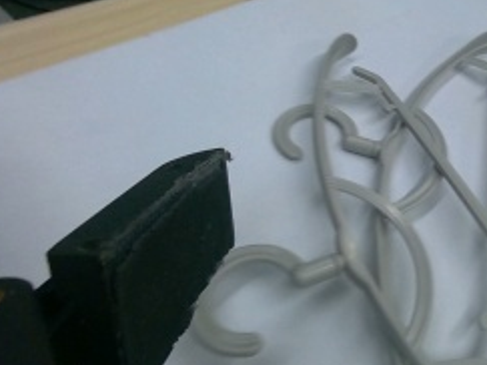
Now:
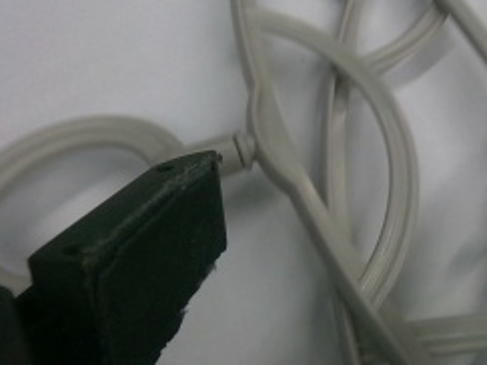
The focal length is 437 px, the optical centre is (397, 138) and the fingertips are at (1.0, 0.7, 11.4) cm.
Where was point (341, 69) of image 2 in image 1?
[381, 211]
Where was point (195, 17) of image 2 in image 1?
[290, 177]
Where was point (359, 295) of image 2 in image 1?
[405, 342]
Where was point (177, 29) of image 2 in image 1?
[281, 185]
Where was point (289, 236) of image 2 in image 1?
[358, 317]
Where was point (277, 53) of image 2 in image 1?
[341, 199]
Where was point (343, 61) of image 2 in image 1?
[381, 206]
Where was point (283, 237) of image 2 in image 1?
[355, 317]
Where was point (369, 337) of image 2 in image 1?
out of view
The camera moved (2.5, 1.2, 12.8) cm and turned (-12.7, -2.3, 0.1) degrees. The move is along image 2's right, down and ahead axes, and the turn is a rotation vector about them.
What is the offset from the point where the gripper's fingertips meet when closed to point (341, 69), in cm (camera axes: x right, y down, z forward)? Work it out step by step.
In image 1: (381, 211)
Lens distortion: small
With the camera's turn undone = (381, 211) rotated by (12.7, 2.3, -0.1) degrees = (399, 113)
Shift in x = 399 - 341 = 58 px
Pixels from centre = 399 - 397 = 2 px
Depth = (focal length * move right - pixels from centre * move ahead) / shift = (437 * 2.5 - 2 * 12.8) / 58 = (1092.5 - 25.6) / 58 = 1066.9 / 58 = 18.4 cm
Right of the camera = (x - centre x) * depth / focal length = (341 - 397) * 18.4 / 437 = -2.4 cm
Down from the camera = (y - centre y) * depth / focal length = (69 - 138) * 18.4 / 437 = -2.9 cm
From the fingertips = (right, down, depth) - fingertips = (-2.4, -2.9, 18.4) - (1.0, 0.7, 11.4) = (-3.4, -3.6, 7.0) cm
If I closed now, would that point be between the fingertips? no
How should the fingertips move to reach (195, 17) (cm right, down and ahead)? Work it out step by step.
In image 1: (290, 177)
Lens distortion: small
With the camera's turn undone = (290, 177) rotated by (12.7, 2.3, -0.1) degrees = (308, 80)
Shift in x = 308 - 195 = 113 px
Pixels from centre = 308 - 397 = -89 px
Depth = (focal length * move right - pixels from centre * move ahead) / shift = (437 * 2.5 - (-89) * 12.8) / 113 = (1092.5 - (-1139.2)) / 113 = 2231.7 / 113 = 19.7 cm
Right of the camera = (x - centre x) * depth / focal length = (195 - 397) * 19.7 / 437 = -9.1 cm
Down from the camera = (y - centre y) * depth / focal length = (17 - 138) * 19.7 / 437 = -5.5 cm
From the fingertips = (right, down, depth) - fingertips = (-9.1, -5.5, 19.7) - (1.0, 0.7, 11.4) = (-10.1, -6.2, 8.3) cm
If I closed now, would that point be between the fingertips? no
